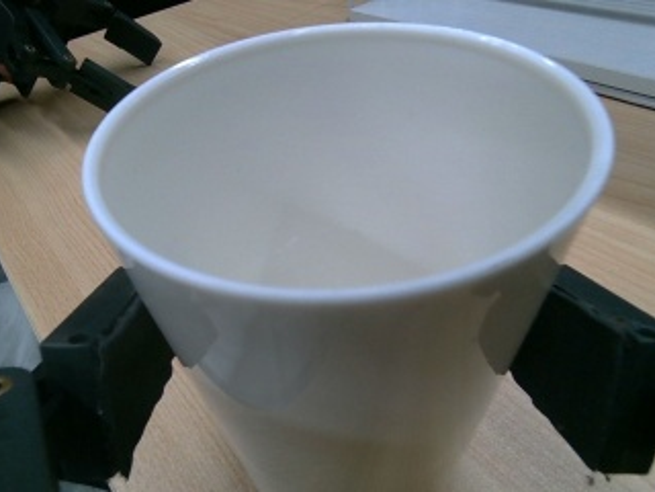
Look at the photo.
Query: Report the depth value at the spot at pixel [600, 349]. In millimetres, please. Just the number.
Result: 70
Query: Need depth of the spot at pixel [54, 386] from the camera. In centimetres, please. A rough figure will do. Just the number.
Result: 6
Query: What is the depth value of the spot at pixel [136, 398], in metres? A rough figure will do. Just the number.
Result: 0.07
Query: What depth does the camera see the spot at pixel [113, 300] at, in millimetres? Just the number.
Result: 72
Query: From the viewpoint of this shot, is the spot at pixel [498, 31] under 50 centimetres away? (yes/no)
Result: yes
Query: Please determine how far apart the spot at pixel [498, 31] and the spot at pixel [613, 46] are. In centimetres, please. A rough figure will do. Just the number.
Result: 7
